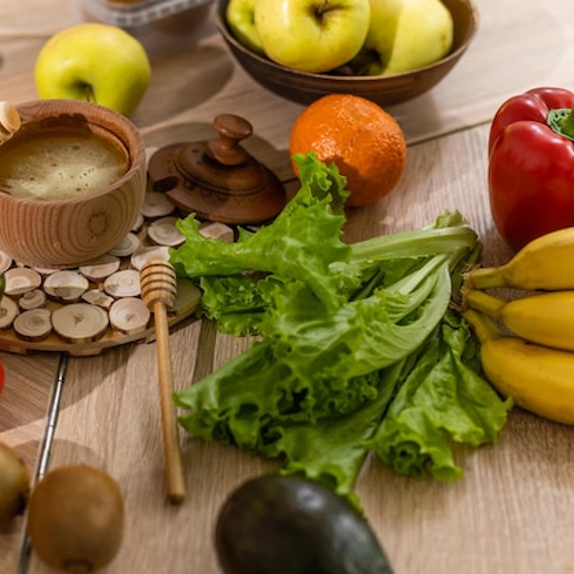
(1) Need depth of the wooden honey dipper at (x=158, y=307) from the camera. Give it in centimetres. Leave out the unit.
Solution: 80.3
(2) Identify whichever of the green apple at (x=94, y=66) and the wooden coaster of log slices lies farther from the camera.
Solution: green apple
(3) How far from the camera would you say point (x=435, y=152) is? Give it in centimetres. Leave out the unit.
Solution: 97.2
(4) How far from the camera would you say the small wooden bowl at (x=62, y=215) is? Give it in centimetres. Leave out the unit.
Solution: 79.3
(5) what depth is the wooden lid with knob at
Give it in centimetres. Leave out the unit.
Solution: 90.3
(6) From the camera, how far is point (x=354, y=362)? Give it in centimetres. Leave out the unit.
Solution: 73.8
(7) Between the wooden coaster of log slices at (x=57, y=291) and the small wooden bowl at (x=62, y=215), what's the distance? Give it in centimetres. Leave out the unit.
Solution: 5.7
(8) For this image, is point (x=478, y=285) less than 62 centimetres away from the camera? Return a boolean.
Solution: false
